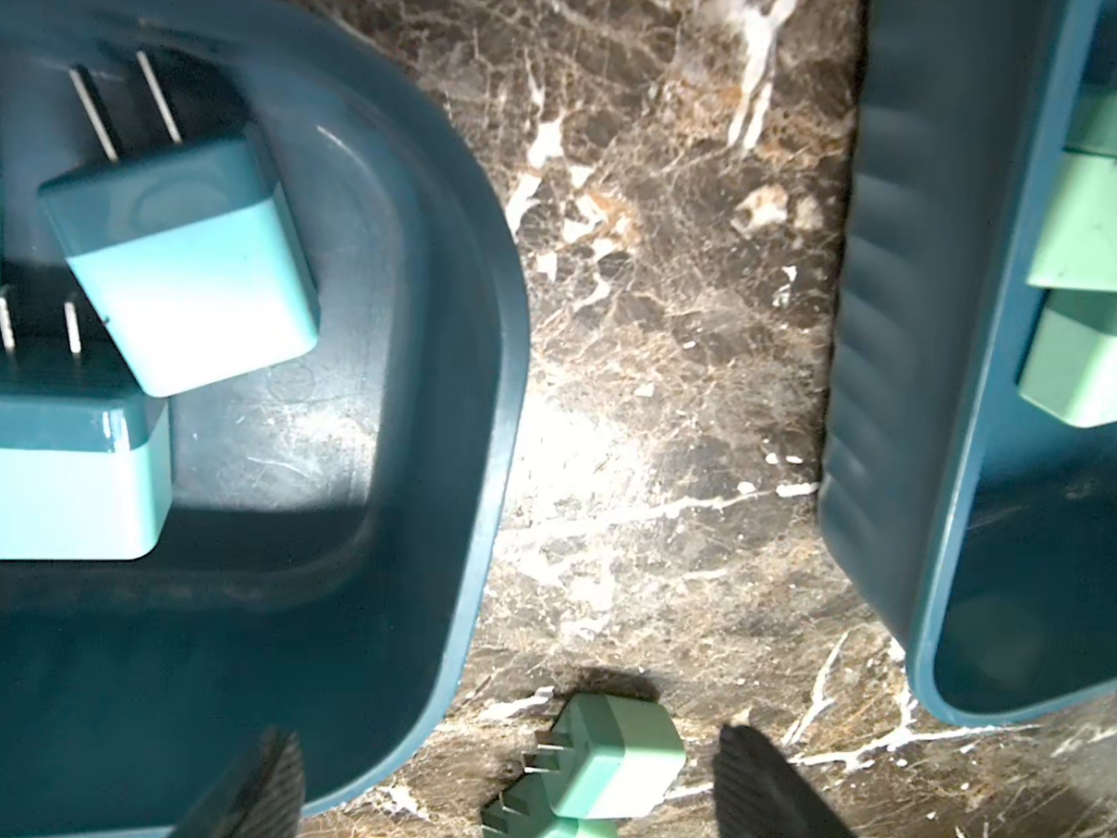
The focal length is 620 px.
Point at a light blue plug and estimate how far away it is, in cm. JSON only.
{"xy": [177, 235], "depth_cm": 12.0}
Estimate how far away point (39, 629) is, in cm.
17.1
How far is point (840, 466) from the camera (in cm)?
19.8
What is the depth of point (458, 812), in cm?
27.3
